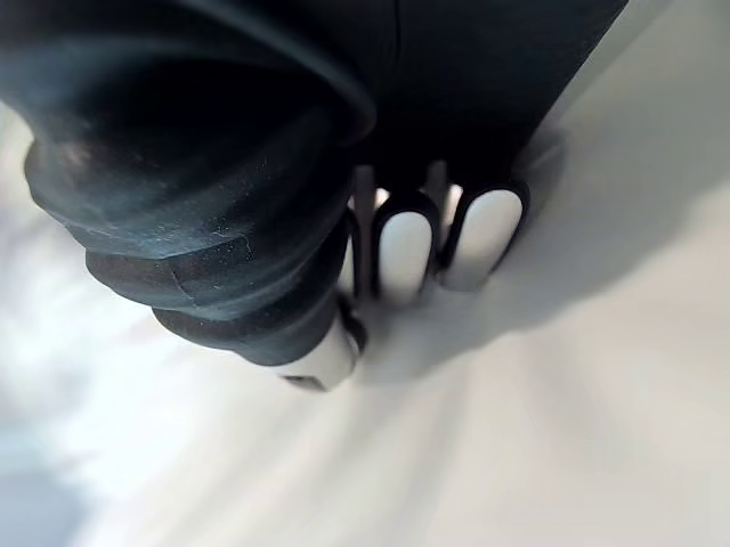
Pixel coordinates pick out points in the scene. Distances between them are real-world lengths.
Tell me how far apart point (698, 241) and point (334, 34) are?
0.121 metres

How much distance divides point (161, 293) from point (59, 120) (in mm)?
27

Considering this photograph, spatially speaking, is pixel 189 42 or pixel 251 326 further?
pixel 251 326

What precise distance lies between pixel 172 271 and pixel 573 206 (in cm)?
12.0

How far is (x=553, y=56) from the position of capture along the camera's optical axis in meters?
0.066

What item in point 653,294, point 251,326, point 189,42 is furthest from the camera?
point 653,294

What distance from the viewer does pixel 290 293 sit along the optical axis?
65 millimetres

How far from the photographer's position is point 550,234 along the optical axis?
11.5 cm

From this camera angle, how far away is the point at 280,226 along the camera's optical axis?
0.056 m

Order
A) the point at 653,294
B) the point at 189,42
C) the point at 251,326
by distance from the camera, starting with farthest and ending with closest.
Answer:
the point at 653,294, the point at 251,326, the point at 189,42

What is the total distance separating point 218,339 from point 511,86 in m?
0.078

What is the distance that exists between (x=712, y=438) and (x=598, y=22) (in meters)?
0.108

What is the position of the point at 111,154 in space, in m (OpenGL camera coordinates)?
(-0.032, 0.017, -0.044)

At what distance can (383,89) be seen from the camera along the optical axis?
0.234 feet

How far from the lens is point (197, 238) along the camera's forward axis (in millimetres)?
52

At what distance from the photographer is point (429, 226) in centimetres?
8.2

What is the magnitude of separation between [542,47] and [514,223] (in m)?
0.038

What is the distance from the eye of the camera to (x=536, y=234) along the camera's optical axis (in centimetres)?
11.6

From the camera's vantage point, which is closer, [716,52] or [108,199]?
[108,199]

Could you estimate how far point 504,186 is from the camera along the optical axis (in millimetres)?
80

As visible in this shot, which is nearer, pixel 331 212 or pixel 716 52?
pixel 331 212

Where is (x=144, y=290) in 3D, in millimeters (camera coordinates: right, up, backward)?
(-36, 0, -58)

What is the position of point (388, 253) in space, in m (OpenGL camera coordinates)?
(0.008, 0.009, -0.086)
